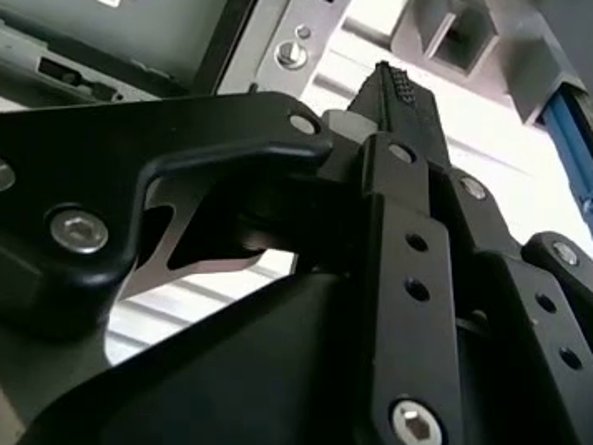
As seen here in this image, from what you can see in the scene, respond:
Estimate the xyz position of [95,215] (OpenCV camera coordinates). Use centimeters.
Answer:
(-2.4, -0.1, 8.0)

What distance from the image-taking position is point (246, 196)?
0.11 meters

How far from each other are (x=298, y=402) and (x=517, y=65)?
341 mm

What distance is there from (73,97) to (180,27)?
43mm

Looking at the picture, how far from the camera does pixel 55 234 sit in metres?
0.07

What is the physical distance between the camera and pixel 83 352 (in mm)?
77

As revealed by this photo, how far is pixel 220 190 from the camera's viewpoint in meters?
0.10

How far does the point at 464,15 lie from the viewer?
34.2cm

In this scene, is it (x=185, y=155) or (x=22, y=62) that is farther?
(x=22, y=62)

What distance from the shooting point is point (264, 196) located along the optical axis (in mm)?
110

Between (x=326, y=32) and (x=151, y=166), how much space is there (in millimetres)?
120

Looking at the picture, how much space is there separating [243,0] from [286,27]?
0.050 feet

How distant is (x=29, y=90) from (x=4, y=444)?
17.3cm

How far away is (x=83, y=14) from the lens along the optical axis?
0.696 ft

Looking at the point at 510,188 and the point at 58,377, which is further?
the point at 510,188

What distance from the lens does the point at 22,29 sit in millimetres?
217

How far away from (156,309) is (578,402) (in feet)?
1.51

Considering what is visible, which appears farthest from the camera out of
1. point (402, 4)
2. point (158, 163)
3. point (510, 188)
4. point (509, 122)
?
point (510, 188)

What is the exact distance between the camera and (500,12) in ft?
1.15

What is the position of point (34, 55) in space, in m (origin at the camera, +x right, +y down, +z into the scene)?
(-0.084, -0.054, 0.213)

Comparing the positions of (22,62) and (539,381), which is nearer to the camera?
(539,381)

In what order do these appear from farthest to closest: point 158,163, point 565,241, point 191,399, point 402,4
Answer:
point 402,4, point 565,241, point 158,163, point 191,399

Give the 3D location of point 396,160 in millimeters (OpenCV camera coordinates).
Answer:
(18, -11, 116)
